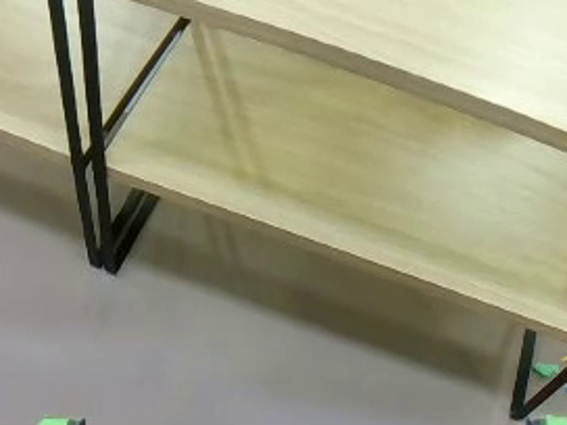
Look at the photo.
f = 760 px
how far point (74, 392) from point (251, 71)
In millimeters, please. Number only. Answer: 308
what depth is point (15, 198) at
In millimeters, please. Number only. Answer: 702
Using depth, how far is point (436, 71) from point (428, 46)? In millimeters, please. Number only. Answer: 20
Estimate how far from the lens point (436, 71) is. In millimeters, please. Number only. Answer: 384
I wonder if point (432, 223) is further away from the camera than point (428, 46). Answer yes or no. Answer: Yes.
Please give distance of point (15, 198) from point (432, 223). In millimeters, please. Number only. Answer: 402
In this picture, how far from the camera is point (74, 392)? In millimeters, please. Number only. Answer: 605
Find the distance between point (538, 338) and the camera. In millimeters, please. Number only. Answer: 689
